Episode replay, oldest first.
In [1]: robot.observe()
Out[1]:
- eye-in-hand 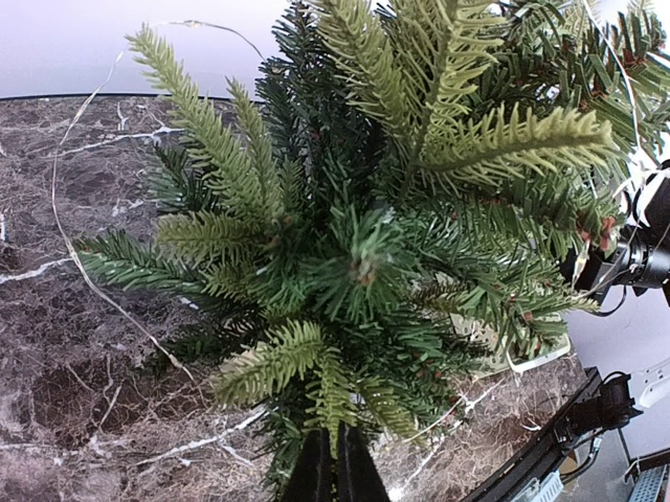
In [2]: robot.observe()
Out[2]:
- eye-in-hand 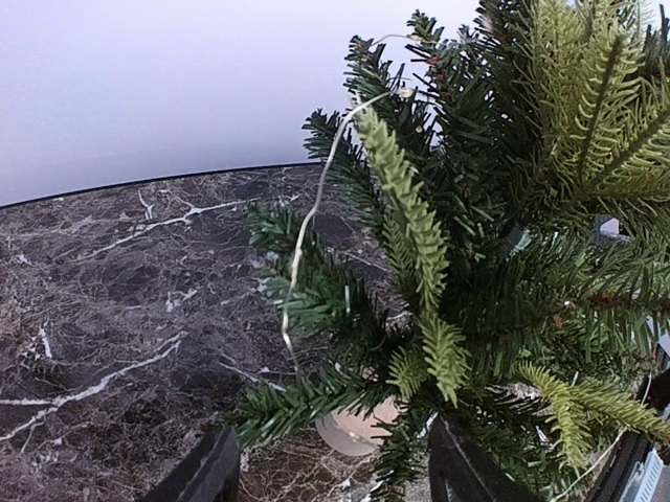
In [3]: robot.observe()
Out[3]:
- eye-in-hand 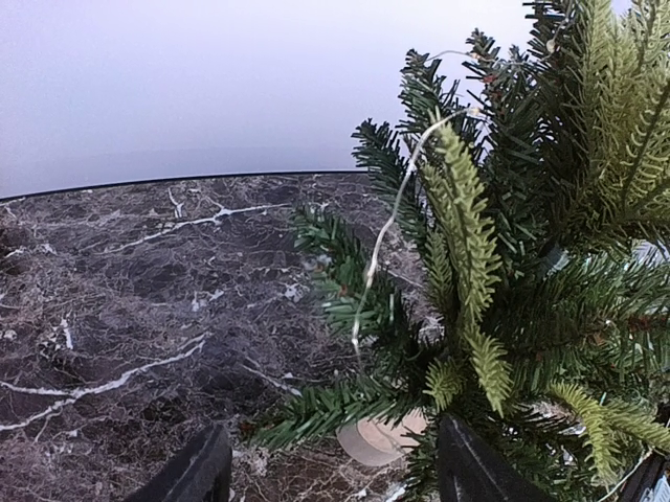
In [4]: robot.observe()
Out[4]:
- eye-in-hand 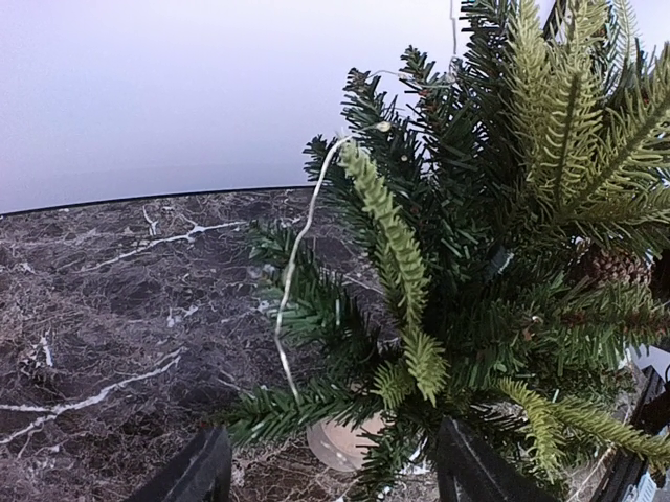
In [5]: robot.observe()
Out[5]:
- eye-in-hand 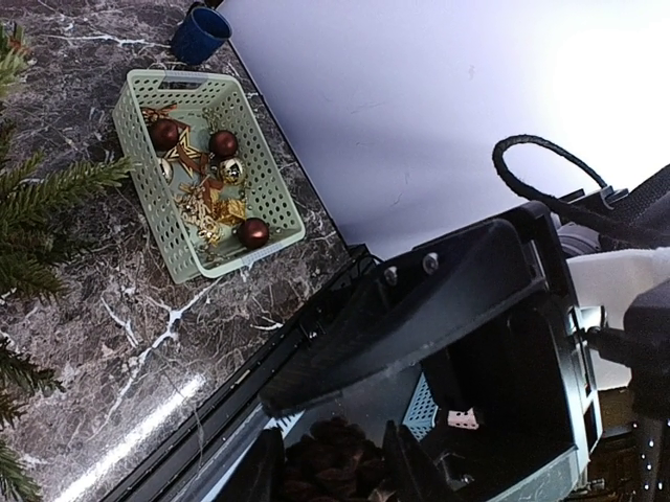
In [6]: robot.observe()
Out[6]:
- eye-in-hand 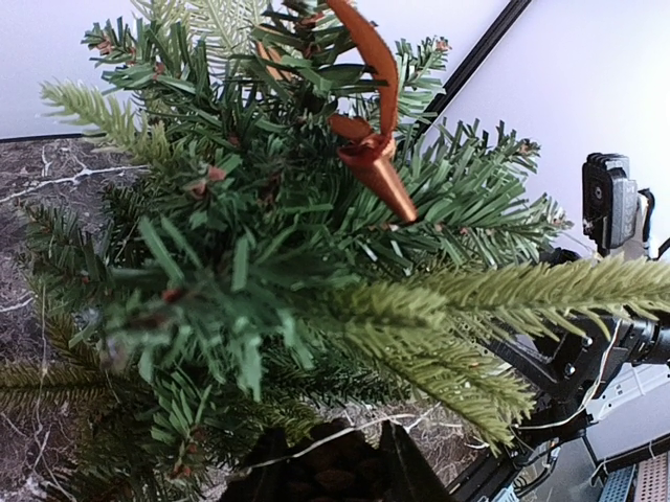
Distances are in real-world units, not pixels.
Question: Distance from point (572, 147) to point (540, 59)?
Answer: 0.221 meters.

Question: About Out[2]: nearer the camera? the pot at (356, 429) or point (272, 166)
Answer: The pot at (356, 429).

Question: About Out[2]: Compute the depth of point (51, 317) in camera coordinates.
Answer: 0.305 meters.

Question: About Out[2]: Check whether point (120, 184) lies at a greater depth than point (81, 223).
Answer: Yes.

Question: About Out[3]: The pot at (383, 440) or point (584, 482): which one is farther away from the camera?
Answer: The pot at (383, 440).

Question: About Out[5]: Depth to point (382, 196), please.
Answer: 0.761 meters.

